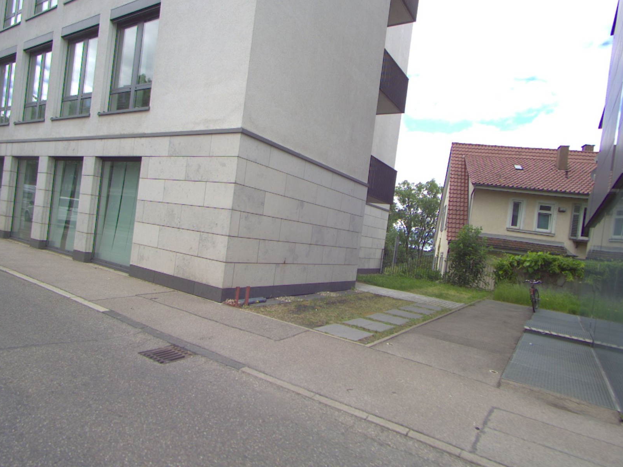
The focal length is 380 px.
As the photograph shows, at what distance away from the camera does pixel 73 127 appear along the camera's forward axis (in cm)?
1100

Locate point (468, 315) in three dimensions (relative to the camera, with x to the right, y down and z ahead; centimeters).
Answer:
(400, 202, 976)

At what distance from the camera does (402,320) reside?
315 inches

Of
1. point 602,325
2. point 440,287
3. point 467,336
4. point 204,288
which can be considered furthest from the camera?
point 440,287

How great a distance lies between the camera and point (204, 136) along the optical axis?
8.00 metres

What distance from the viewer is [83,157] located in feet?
34.7

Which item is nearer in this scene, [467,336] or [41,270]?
[467,336]

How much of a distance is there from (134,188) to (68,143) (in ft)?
9.51

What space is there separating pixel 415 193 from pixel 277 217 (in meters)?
62.3

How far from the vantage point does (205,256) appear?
777 centimetres

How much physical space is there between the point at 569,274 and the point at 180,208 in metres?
15.2

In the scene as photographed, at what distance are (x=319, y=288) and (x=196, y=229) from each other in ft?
13.0

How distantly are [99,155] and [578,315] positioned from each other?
615 inches

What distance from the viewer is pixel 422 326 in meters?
7.56

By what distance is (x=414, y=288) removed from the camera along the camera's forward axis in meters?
14.7

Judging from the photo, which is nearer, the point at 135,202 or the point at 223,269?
the point at 223,269

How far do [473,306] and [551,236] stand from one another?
12.1 m

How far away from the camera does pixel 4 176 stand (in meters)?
13.4

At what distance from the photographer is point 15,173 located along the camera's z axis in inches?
526

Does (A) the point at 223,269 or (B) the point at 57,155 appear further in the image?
(B) the point at 57,155

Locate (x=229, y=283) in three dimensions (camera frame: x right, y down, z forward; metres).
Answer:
(-1.62, 0.97, 7.58)

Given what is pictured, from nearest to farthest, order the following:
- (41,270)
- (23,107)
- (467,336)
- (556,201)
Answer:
(467,336) < (41,270) < (23,107) < (556,201)

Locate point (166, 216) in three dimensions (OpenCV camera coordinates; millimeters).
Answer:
(-3221, -351, 8515)
